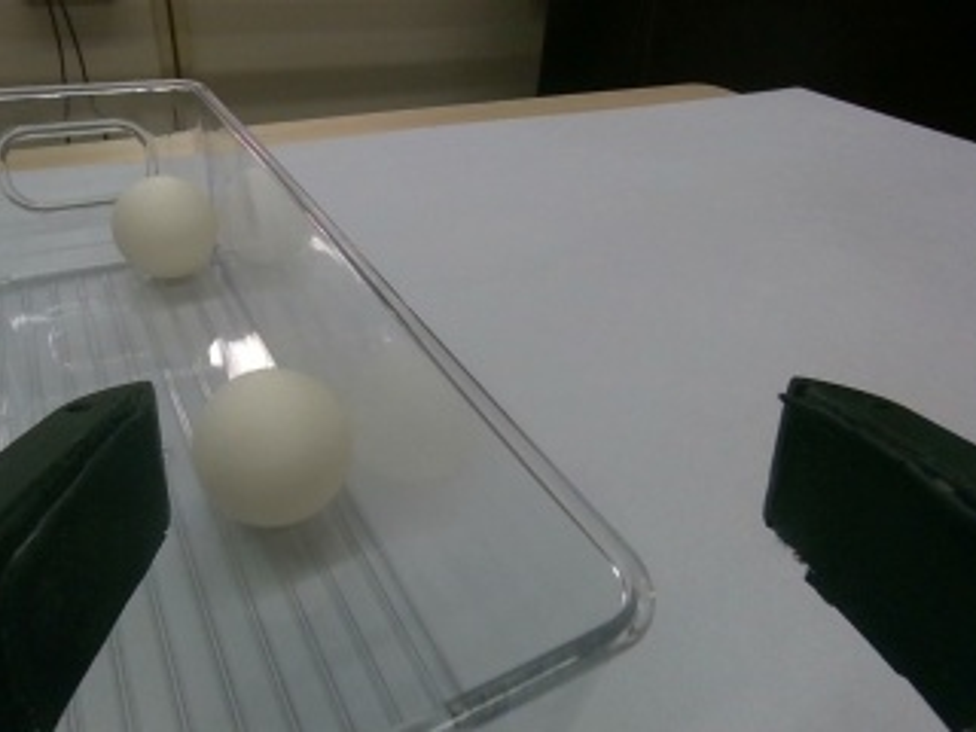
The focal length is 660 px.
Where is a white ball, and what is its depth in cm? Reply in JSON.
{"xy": [272, 434], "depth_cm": 15.8}
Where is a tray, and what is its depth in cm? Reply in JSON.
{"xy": [391, 617], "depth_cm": 16.4}
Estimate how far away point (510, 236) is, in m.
0.335
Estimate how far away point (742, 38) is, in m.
1.041
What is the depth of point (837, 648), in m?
0.165
